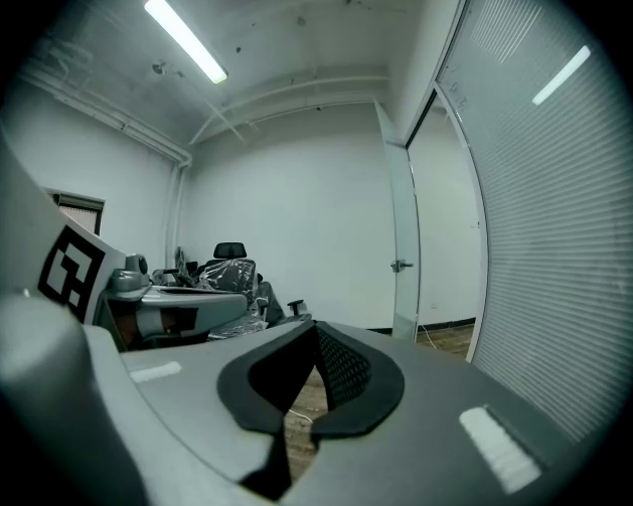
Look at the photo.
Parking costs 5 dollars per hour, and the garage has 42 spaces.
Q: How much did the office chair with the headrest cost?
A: The photo can't show what the chair cost.
Q: How much distance separates the camera from the spot at (216, 148), in m?
A: About 2.24 m
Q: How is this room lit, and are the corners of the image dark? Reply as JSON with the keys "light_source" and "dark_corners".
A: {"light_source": "ceiling tube light", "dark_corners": true}
Q: The spot at (447, 205) or the spot at (238, 217), which one's closer?
A: The spot at (447, 205)
Q: Given the spot at (427, 145) and the small door handle at (400, 266), return the one farther from the camera.
A: The spot at (427, 145)
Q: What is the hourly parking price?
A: 5 dollars per hour
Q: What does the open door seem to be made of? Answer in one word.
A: Glass
Q: How far off is the spot at (304, 153) from whoever took this picture, in m?
A: About 1.94 m
